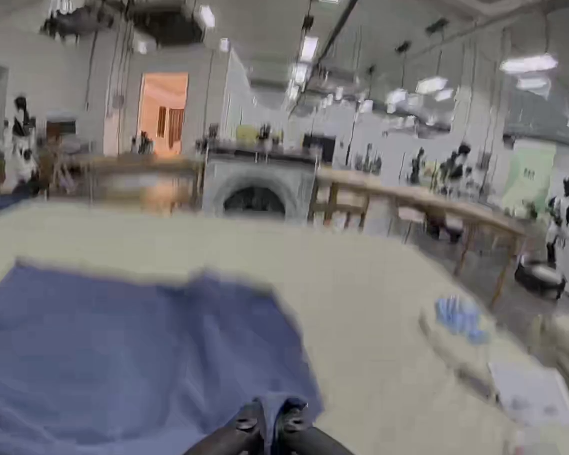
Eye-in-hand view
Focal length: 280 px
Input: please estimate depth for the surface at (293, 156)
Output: 58.5in.
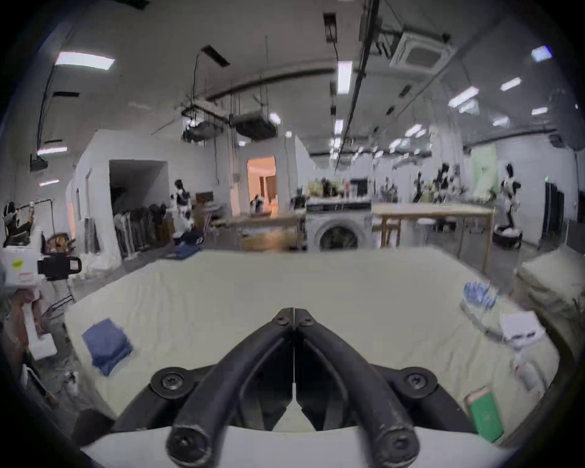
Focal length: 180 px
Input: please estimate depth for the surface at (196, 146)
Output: 201.2in.
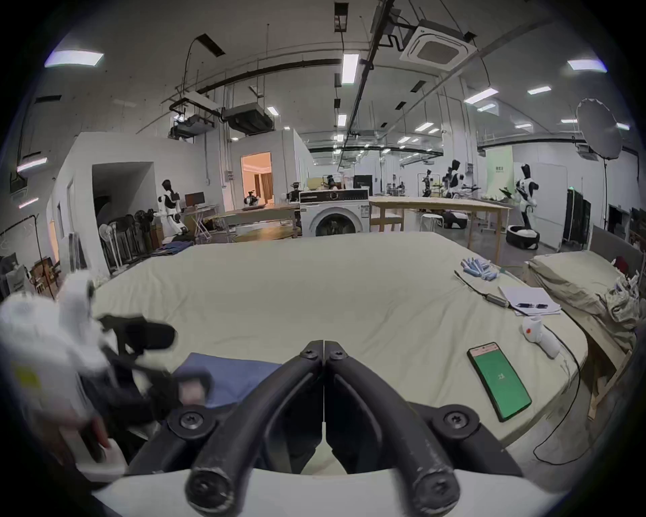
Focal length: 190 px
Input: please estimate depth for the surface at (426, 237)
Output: 40.5in.
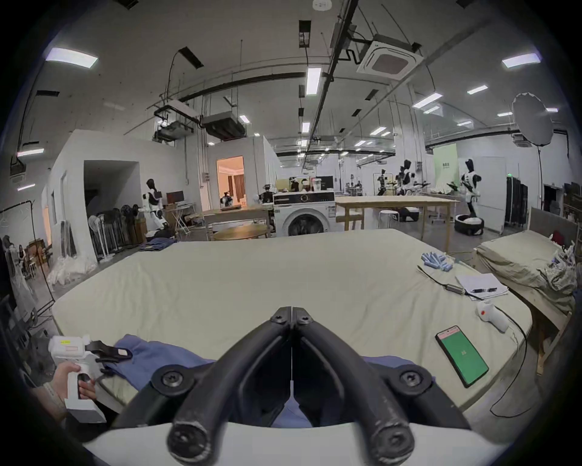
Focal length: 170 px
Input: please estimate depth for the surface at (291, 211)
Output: 63.0in.
